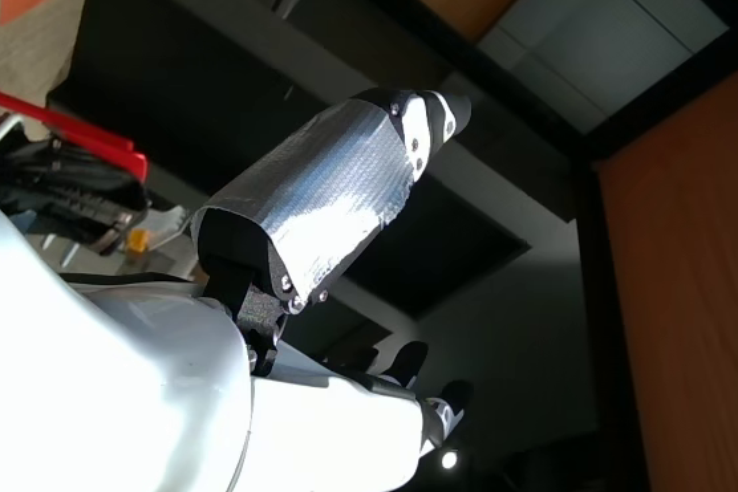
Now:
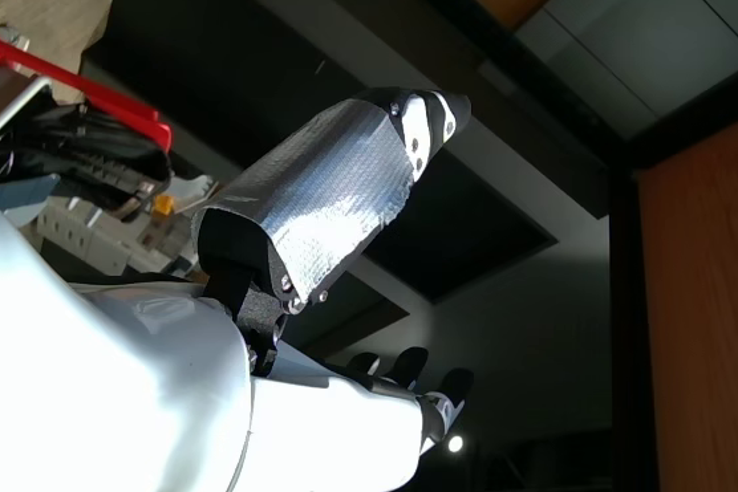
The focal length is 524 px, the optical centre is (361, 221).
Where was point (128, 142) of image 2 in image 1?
[103, 174]
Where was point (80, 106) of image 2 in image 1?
[53, 141]
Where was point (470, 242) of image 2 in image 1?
[447, 255]
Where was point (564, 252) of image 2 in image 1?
[538, 258]
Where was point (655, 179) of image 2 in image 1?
[613, 167]
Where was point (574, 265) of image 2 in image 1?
[548, 270]
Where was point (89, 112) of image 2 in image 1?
[63, 146]
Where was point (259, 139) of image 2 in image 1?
[231, 169]
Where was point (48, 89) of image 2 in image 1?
[20, 126]
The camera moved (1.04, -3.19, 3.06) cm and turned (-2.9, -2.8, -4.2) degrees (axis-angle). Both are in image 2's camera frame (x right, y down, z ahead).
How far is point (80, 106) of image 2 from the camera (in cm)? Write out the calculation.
In image 1: (53, 141)
Lens distortion: small
Corrected for the turn = (53, 141) rotated by (2.9, 2.8, 4.2) degrees = (91, 95)
Disparity in x = 91 − 80 = 11 px
Pixels from centre = 91 − 361 = -270 px
Depth = (focal length × move right − pixels from centre × move ahead) / disparity = (524 × 1.04 − (-270) × 3.06) / 11 = (544.96 − (-826.2)) / 11 = 1371.16 / 11 = 124.7 cm
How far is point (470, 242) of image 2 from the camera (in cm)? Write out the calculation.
In image 1: (447, 255)
Lens distortion: small
Corrected for the turn = (447, 255) rotated by (2.9, 2.8, 4.2) degrees = (472, 236)
Disparity in y = 236 − 242 = -6 px, too small to triangulate
Estimated depth ≈ 282.4 cm
